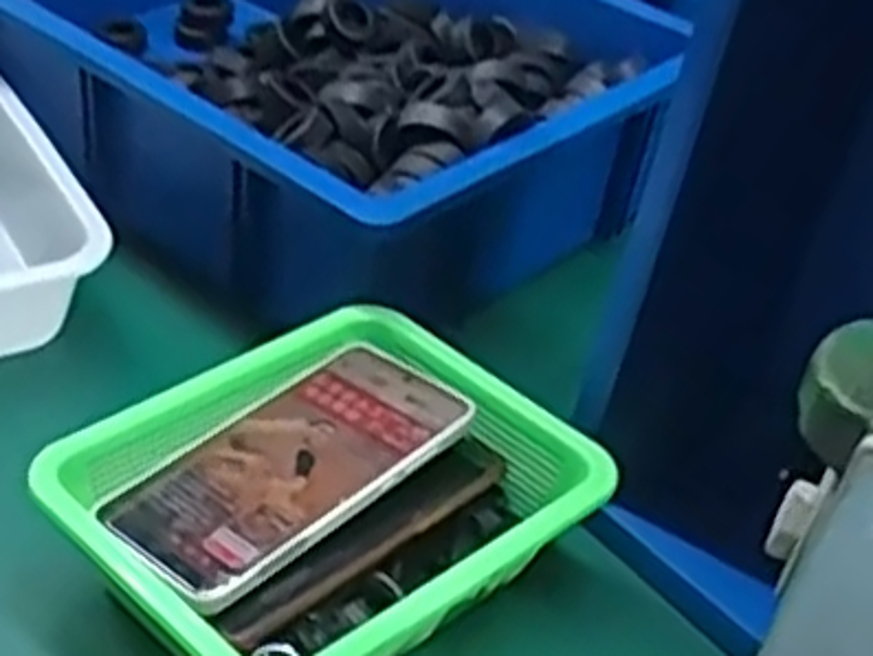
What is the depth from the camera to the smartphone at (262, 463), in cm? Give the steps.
Edges: (150, 565), (420, 373)
Real span parallel to the image plane ~ 14.2 cm
Span in the image = sqrt((420 - 150)**2 + (565 - 373)**2) = 331 px
Focal length ~ 1340 px
Depth = focal length * real span / span in the image = 1340 * 14.2 / 331 = 57.5 cm
